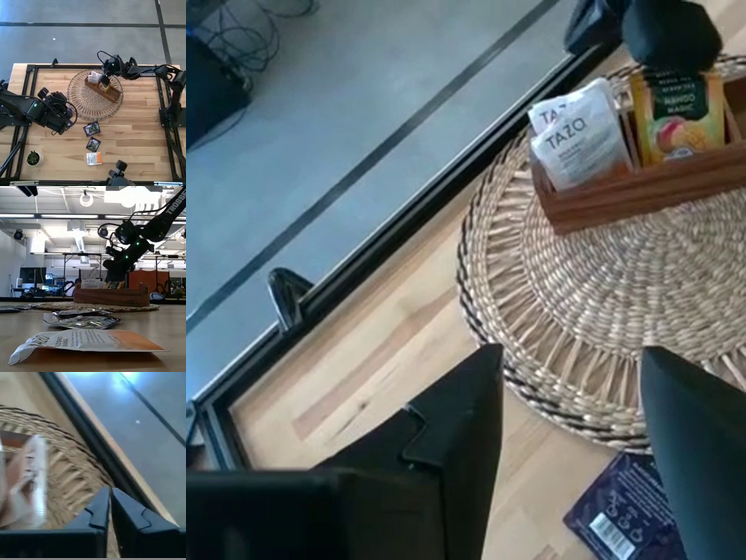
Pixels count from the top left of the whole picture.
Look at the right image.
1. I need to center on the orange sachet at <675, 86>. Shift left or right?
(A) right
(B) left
A
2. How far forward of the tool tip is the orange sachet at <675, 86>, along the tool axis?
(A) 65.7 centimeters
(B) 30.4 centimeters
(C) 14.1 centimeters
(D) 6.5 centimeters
B
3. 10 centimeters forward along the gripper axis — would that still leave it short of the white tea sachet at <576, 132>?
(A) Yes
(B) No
A
